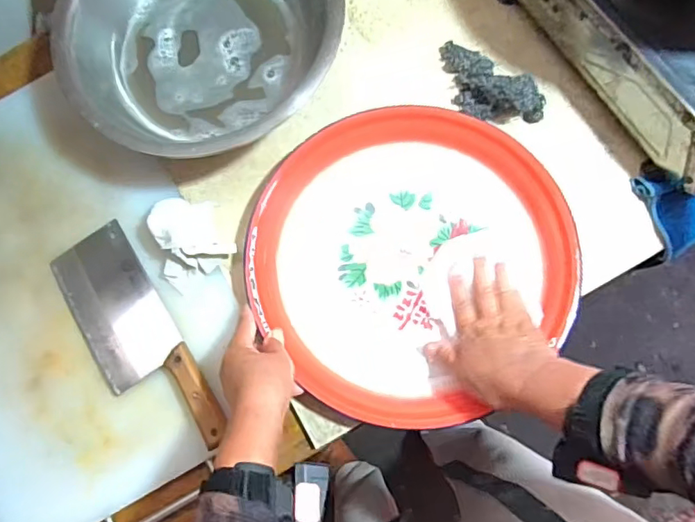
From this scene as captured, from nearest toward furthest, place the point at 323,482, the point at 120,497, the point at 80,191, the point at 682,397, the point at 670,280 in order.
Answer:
the point at 682,397 < the point at 323,482 < the point at 120,497 < the point at 80,191 < the point at 670,280

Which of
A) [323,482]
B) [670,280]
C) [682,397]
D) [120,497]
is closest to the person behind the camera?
[682,397]

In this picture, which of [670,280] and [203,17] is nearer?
[203,17]

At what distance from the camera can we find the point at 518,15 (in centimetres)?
66.3

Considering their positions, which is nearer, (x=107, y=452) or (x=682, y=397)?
(x=682, y=397)

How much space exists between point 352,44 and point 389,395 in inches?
16.98

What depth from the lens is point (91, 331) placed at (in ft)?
1.936

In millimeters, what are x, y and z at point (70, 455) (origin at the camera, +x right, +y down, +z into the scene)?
(-315, 220, 562)

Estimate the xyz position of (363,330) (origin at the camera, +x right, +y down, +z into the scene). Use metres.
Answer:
(0.015, 0.077, 0.587)

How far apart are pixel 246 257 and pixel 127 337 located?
17.1 centimetres

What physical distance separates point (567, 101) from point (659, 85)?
113 mm

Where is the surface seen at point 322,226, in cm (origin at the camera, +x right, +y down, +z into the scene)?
(-3.1, -4.0, 60.4)

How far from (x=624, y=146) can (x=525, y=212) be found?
13.3 centimetres

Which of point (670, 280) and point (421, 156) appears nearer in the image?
point (421, 156)

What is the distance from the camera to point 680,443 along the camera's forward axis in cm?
36.5

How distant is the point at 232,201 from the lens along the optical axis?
24.72 inches

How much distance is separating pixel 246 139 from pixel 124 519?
43.9 centimetres

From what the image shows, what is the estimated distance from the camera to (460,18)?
0.670 meters

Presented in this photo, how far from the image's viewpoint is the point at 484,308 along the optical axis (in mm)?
556

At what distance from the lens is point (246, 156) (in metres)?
0.631

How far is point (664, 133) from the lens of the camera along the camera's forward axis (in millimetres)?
564

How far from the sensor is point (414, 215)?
23.93 inches

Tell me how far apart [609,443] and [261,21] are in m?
0.589
